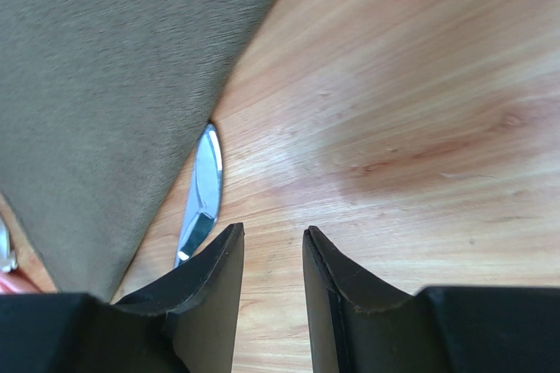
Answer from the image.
you're the gripper. is the knife less than 14 centimeters from your fingertips?
=> Yes
